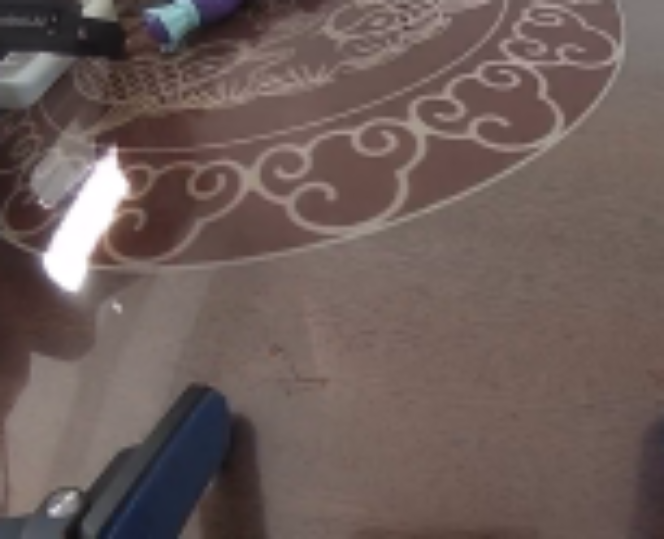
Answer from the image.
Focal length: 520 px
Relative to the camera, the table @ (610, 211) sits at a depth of 13.4 centimeters.
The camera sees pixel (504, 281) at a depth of 12.8 centimeters.
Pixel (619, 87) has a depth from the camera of 16.2 centimeters.
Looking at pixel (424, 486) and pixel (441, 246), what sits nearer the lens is pixel (424, 486).
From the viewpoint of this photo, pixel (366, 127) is 16.9 centimeters away.
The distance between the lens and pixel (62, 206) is 17.6 centimeters.
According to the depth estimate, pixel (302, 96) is 18.4 centimeters from the camera.
